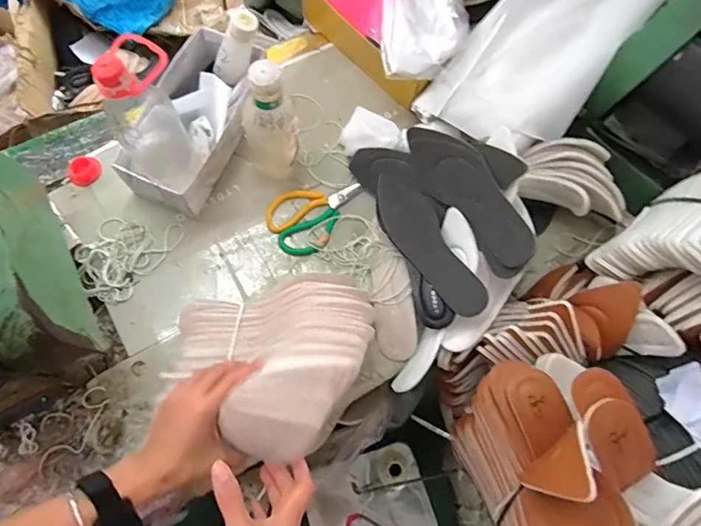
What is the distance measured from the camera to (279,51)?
792mm

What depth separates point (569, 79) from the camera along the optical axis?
0.66m

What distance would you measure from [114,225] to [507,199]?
579 mm

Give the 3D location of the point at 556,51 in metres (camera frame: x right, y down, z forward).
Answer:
(0.285, -0.297, 0.658)

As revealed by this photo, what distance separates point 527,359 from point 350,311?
0.696 ft

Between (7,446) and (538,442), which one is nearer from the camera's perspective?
(538,442)

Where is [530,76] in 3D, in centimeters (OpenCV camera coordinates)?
(25.2, -26.7, 66.5)

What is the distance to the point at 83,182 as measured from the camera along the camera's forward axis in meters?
0.69

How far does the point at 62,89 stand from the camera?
106.3 cm

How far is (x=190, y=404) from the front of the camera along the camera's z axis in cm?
47.4

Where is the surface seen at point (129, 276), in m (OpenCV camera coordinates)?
(-0.329, 0.019, 0.657)

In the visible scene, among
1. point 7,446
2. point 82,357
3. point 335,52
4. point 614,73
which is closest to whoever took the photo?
point 82,357

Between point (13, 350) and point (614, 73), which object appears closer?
point (13, 350)

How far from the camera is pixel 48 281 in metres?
0.47

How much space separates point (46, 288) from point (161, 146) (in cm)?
27.3

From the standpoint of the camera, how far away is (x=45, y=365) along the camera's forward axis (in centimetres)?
46.9

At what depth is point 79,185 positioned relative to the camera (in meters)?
0.70

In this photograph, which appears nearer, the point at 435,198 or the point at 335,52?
the point at 435,198

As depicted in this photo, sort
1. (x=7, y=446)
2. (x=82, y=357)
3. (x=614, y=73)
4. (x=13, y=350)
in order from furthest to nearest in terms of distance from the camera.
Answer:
(x=614, y=73), (x=7, y=446), (x=82, y=357), (x=13, y=350)

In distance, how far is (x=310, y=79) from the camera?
778 mm

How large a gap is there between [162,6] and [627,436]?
1342 millimetres

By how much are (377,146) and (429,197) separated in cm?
12.8

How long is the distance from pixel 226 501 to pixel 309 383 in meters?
0.12
